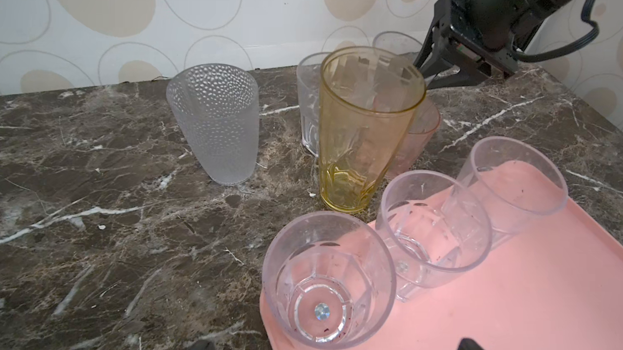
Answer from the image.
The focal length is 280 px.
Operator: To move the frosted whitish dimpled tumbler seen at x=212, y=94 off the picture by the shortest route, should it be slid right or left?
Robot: left
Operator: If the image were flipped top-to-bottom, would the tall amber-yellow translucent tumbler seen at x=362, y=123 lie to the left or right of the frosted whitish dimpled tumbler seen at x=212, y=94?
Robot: right
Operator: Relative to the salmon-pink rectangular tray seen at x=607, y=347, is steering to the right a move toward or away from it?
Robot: toward
